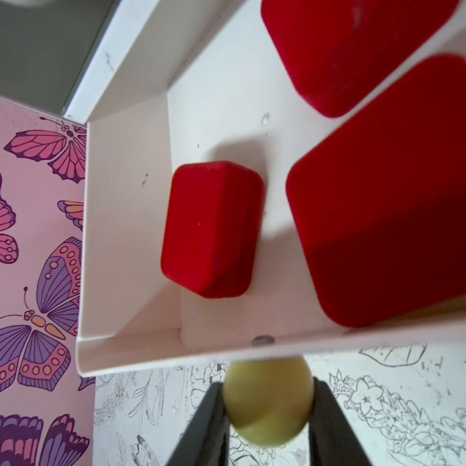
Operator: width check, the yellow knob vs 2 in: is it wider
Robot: Nope
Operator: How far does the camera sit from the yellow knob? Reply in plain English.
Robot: Its depth is about 2.9 in.
